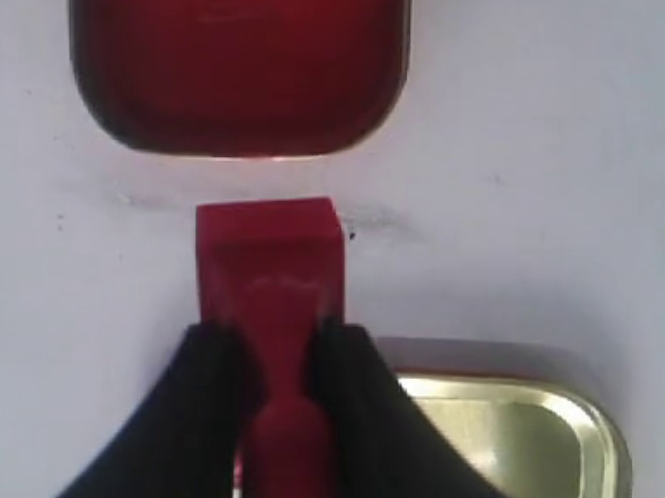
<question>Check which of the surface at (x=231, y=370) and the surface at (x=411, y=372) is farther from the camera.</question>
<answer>surface at (x=411, y=372)</answer>
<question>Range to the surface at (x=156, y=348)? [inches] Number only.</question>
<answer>9.6</answer>
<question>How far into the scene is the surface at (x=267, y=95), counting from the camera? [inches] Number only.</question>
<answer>8.6</answer>
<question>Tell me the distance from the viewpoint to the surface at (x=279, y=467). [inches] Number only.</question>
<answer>4.2</answer>
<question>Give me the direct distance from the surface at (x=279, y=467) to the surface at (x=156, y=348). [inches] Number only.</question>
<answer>5.7</answer>
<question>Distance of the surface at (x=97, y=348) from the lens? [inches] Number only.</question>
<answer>9.6</answer>
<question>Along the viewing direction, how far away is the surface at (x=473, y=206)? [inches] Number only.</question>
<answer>9.3</answer>
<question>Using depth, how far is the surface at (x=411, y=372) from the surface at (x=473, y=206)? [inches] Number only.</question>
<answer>1.9</answer>
